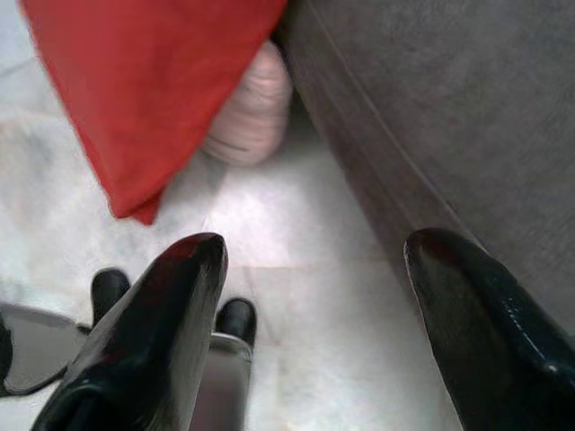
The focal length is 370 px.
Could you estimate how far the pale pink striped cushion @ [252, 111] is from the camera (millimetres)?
435
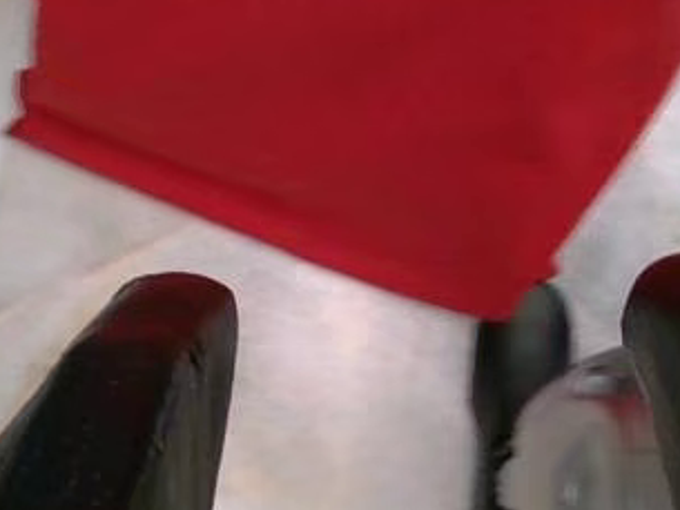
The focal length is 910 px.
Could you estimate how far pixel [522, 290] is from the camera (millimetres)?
562
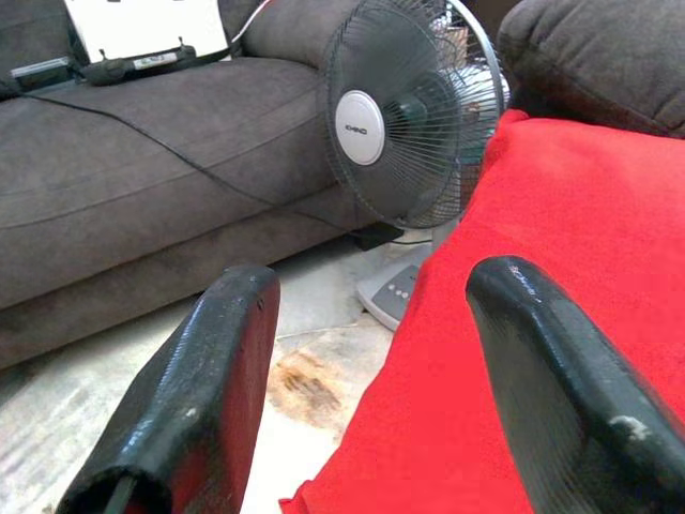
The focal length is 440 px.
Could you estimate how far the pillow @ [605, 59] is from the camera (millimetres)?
333
